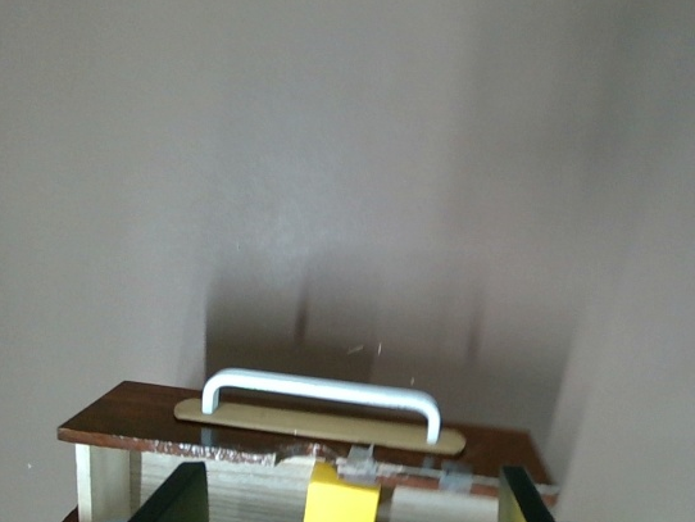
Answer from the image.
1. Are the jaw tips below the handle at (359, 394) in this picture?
Yes.
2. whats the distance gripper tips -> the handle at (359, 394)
Something like 18.2 cm.
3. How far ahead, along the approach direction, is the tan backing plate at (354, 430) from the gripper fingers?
18.5 cm from the fingertips.
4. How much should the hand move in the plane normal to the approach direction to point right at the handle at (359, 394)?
To center the handle at (359, 394) on the tool axis, the gripper moves 0.9 cm left and 2.9 cm down.
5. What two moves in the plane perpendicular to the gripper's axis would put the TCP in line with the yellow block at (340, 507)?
Move 2.3 cm left and 10.9 cm down to align with the yellow block at (340, 507).
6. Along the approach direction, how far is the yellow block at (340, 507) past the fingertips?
I'd say 17.3 cm.
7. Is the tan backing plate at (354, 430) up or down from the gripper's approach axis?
In the end effector's frame, the vertical direction toward the tan backing plate at (354, 430) is down.
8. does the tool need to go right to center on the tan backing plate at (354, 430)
no
